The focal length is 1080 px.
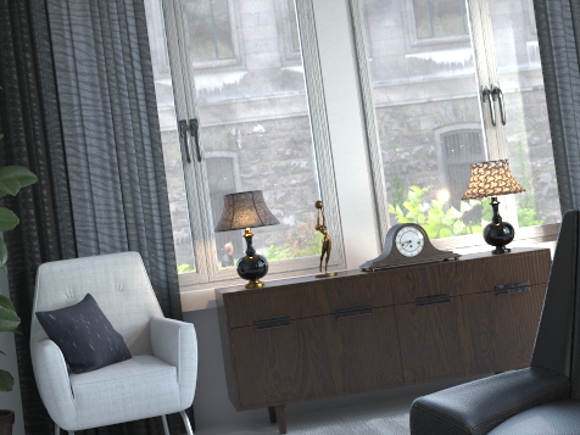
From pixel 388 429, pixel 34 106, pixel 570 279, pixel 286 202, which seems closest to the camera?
pixel 570 279

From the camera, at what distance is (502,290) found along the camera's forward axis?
14.9 ft

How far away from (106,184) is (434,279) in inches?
57.0

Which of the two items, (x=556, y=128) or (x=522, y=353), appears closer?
(x=522, y=353)

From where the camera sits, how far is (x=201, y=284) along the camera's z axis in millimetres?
4845

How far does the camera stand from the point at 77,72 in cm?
463

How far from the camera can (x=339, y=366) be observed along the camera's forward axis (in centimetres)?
443

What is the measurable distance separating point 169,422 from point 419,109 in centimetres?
182

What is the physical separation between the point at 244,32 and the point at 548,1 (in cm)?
141

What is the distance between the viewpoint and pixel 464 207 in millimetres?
5060

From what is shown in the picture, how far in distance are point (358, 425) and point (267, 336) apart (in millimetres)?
519

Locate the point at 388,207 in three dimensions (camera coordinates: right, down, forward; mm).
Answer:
(451, -45, 4979)

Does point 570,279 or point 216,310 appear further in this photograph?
point 216,310

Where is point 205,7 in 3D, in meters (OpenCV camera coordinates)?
(-0.39, -0.95, 4.88)

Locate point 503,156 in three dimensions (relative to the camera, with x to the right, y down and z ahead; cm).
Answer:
(100, -29, 506)

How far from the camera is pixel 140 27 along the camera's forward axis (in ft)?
15.3

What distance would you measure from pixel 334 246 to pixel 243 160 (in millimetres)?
573

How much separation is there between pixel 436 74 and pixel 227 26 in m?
1.00

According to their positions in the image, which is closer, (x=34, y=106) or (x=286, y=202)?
(x=34, y=106)

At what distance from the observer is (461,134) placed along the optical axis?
5060mm

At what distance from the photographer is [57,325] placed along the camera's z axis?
13.5 ft

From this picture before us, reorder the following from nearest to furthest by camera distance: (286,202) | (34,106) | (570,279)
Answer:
(570,279)
(34,106)
(286,202)

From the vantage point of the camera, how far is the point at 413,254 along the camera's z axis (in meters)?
4.58
